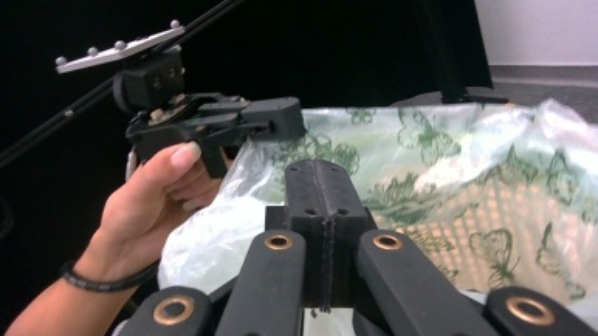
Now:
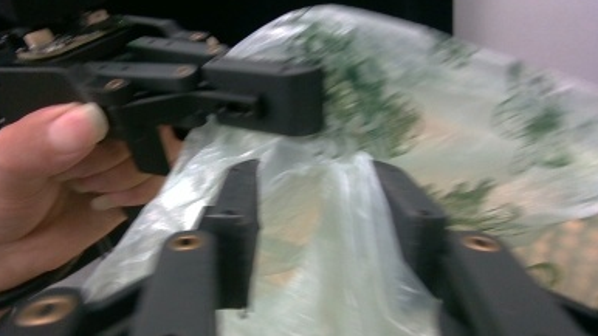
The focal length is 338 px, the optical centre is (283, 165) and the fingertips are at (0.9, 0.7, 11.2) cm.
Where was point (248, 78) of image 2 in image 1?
[263, 113]
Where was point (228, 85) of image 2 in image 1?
[254, 119]
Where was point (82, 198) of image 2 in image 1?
[176, 205]
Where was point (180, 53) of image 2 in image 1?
[227, 108]
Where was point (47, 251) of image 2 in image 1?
[158, 242]
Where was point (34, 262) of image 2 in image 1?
[151, 251]
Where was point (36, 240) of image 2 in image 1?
[152, 235]
